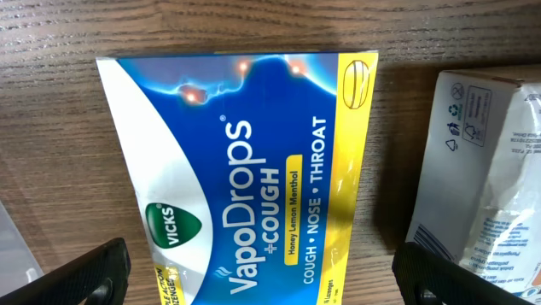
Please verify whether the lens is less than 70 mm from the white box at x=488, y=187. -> No.
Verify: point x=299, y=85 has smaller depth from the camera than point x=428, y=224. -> Yes.
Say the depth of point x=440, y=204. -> It's roughly 117 mm from the lens.
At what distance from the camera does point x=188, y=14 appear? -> Point x=188, y=14 sits about 98 mm away.
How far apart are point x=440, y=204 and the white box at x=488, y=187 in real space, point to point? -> roughly 26 mm
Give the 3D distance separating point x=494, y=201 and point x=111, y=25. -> Just about 146 mm.
